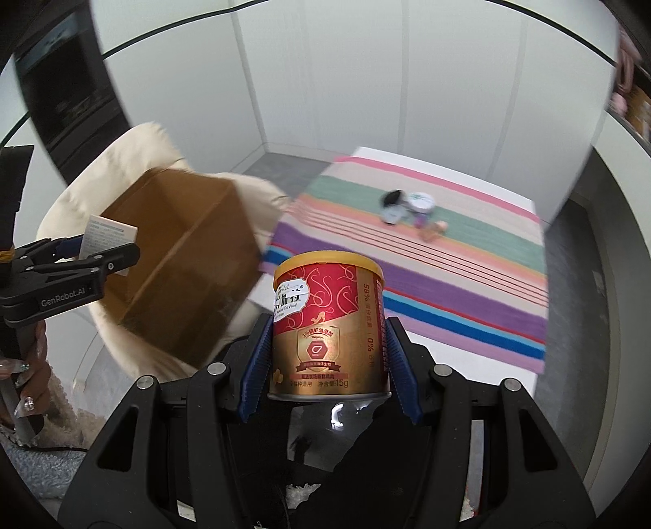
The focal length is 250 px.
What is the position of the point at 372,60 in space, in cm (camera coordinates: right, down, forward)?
(20.2, -84.9, 83.1)

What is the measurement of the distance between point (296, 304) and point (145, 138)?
735 millimetres

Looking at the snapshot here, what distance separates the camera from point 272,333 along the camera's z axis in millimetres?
107

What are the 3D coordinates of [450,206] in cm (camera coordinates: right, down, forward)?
(29.0, -11.8, 52.8)

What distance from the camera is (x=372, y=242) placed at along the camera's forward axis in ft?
1.60

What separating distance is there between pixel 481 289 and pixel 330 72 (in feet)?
3.71

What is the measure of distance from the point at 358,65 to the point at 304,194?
2.607ft

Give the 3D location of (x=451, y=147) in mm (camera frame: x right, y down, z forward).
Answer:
(580, -510, 986)

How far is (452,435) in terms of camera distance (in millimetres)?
46

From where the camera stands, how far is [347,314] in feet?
0.31

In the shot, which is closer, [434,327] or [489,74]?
[434,327]

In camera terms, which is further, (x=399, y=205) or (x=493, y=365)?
(x=399, y=205)

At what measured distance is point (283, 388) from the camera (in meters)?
0.09

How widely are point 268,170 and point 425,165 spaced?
42.44 inches

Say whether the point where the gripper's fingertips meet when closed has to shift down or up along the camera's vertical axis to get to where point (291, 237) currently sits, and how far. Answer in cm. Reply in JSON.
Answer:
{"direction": "up", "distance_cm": 7.6}

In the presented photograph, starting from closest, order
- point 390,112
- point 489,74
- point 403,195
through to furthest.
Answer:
point 403,195 → point 489,74 → point 390,112

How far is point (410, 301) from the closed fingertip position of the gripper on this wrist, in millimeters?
314

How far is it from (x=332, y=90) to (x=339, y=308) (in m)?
1.27

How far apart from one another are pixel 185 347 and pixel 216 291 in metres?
0.11

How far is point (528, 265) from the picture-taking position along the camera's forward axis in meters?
0.41

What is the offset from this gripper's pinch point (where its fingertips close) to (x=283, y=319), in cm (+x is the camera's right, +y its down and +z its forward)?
(-1.9, -1.1, -2.9)

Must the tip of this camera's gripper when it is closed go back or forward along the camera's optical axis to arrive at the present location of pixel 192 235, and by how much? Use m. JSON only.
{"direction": "forward", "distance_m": 0.179}

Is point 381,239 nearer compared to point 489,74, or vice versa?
point 381,239

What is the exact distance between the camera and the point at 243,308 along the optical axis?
481mm

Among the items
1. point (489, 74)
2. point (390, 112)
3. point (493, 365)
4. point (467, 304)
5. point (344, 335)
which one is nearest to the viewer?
point (344, 335)

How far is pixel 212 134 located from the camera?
114.4 centimetres

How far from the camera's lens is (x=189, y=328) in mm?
348
